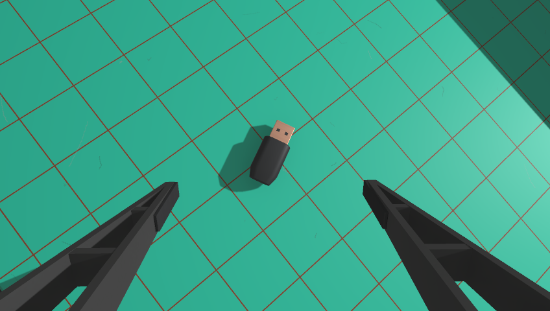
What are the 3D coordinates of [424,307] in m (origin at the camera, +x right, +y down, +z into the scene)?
(0.089, 0.091, 0.198)

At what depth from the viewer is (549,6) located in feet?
0.835

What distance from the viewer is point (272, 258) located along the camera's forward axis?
19.1 centimetres

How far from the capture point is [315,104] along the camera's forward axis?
0.213 metres

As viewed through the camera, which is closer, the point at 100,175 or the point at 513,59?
the point at 100,175

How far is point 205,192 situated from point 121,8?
5.01 inches

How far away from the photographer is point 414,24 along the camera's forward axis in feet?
0.771

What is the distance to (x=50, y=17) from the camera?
0.201m

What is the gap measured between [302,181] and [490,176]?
12.7 cm

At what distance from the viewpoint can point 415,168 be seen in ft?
0.702

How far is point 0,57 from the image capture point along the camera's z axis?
19.2cm

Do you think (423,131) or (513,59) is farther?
(513,59)

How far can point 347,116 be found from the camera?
0.215 m

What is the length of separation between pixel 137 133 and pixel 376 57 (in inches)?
6.38

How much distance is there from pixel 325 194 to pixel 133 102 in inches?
5.05

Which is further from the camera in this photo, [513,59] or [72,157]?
[513,59]

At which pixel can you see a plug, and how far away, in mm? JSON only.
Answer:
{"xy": [272, 154], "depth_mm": 193}

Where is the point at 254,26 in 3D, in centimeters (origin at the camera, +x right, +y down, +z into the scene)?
(-1.3, -8.4, 21.8)
